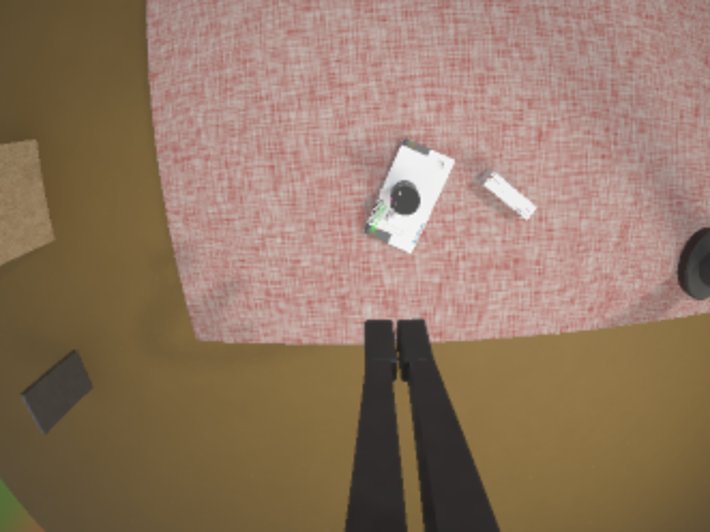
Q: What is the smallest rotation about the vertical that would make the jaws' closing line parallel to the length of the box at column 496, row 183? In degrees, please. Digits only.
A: 35
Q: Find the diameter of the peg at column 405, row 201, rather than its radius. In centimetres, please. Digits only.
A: 2.5
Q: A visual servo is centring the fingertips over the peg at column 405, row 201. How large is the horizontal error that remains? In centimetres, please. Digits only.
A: 0.6
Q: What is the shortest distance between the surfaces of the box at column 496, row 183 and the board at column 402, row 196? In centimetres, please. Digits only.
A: 3.1
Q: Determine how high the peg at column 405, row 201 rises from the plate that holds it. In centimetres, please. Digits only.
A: 3.6
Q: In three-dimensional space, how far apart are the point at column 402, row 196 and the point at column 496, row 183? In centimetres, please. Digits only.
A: 9.0
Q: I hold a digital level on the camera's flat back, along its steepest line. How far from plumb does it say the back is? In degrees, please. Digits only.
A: 68
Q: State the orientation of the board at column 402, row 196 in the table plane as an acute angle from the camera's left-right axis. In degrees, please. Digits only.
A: 68
